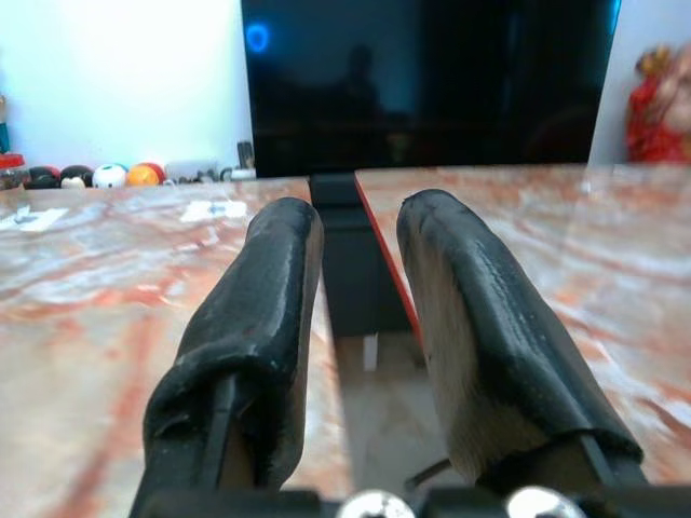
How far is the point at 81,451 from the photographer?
267 mm

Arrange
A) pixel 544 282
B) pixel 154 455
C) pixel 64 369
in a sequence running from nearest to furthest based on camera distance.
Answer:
pixel 154 455, pixel 64 369, pixel 544 282

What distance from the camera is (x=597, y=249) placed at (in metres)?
0.525

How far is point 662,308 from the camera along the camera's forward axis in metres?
0.397

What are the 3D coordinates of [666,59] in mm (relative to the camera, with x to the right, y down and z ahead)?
(991, -602, 1306)

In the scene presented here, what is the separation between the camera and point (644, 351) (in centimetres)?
33.7

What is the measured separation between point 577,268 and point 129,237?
23.02 inches

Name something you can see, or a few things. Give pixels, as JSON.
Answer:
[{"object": "dark screen", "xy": [432, 75]}]

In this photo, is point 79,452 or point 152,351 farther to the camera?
point 152,351

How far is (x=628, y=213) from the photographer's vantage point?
66.5 cm

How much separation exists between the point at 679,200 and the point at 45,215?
1.084 m

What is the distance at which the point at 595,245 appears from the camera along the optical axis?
54.0 centimetres

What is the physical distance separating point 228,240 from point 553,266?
415mm

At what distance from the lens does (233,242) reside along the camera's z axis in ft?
1.948

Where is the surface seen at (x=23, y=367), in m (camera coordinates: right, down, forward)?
(-0.255, 0.088, 0.345)

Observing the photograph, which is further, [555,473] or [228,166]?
[228,166]

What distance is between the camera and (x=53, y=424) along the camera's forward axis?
288 millimetres

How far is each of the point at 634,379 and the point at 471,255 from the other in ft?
1.026
